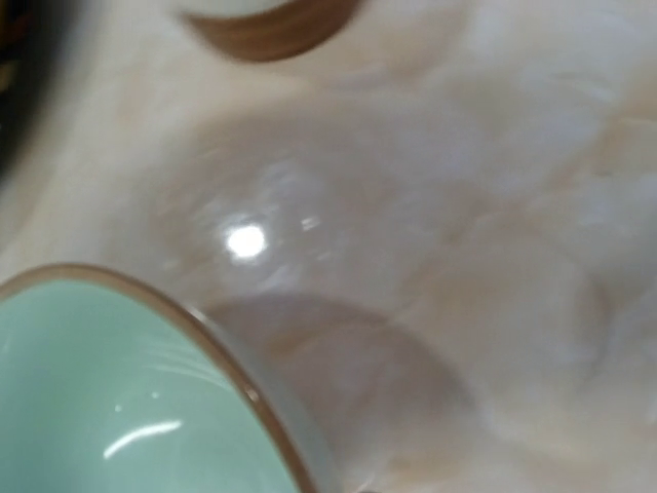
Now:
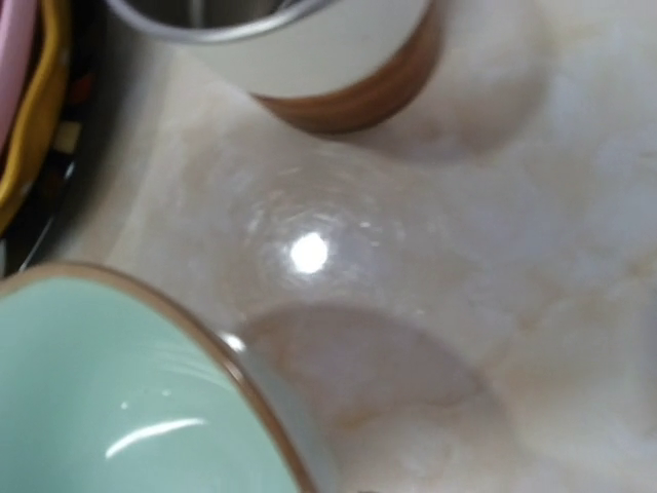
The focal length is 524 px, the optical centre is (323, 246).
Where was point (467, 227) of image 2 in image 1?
[393, 146]
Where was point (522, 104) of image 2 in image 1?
[444, 32]
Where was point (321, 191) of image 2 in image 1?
[253, 118]
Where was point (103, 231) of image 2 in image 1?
[39, 170]
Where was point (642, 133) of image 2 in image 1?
[558, 57]
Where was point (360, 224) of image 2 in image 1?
[291, 147]
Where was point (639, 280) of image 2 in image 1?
[559, 193]
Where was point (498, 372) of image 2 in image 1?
[427, 284]
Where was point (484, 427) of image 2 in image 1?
[416, 339]
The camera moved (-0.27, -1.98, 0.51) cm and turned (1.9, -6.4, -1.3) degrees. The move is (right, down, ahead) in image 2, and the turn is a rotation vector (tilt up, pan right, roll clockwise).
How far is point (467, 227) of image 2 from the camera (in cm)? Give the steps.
Match in image 1: (393, 146)
Lens distortion: small
Corrected for the turn = (393, 146) rotated by (-1.9, 6.4, 1.3) degrees = (455, 164)
Disparity in y = 164 - 227 = -63 px
Pixels from centre = 164 - 246 = -82 px
Depth = (focal length · move down - pixels from centre · move ahead) / disparity = (524 · (-1.98) - (-82) · 0.51) / (-63) = (-1037.52 - (-41.82)) / (-63) = -995.7 / (-63) = 15.8 cm
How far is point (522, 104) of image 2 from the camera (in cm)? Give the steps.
Match in image 1: (444, 32)
Lens distortion: too large to triangulate
Estimated depth ≈ 15.5 cm
